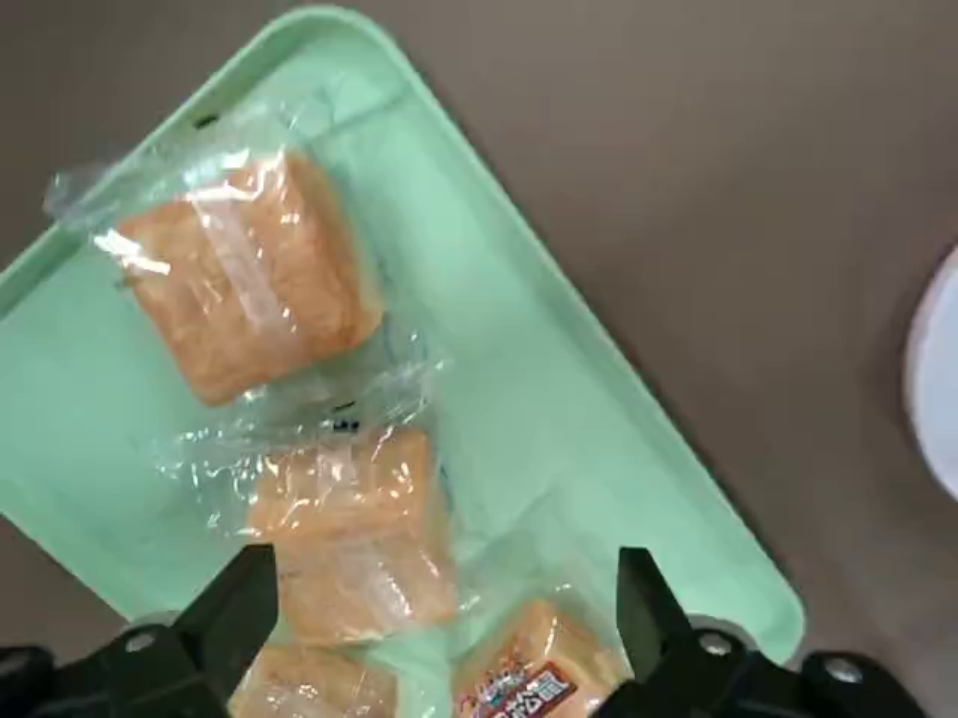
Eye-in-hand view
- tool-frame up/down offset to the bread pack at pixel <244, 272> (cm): 8 up
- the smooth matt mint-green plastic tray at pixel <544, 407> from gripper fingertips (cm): 12
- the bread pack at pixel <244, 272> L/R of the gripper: left
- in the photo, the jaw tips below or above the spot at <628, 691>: above
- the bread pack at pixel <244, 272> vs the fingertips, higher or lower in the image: higher
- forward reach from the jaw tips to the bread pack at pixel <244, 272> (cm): 5
